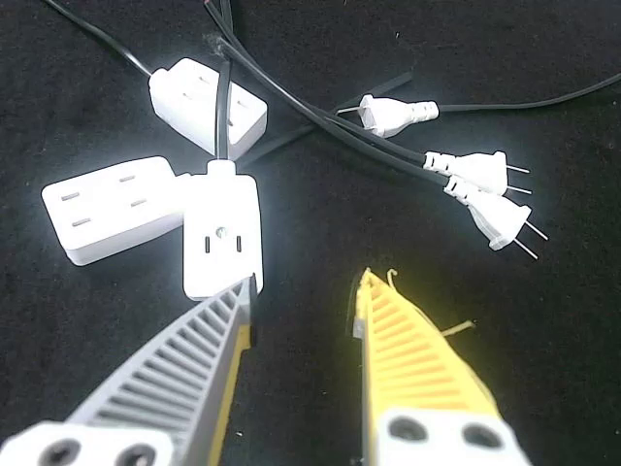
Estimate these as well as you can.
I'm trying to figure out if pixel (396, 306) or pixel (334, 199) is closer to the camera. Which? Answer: pixel (396, 306)
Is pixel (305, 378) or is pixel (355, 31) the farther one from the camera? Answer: pixel (355, 31)
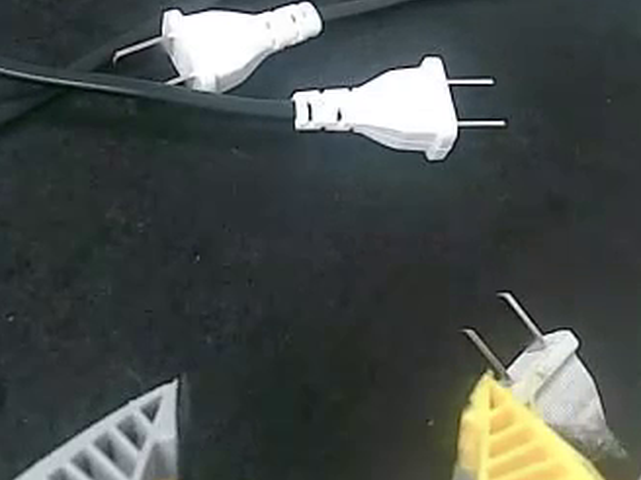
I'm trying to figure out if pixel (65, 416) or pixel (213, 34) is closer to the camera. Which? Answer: pixel (65, 416)
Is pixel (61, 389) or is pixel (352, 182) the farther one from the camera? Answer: pixel (352, 182)
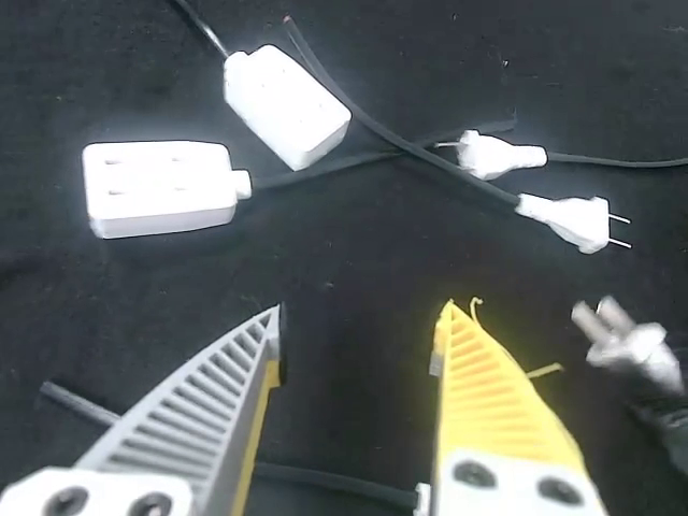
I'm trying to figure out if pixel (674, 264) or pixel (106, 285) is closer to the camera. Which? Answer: pixel (106, 285)
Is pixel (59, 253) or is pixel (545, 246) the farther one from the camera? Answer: pixel (545, 246)
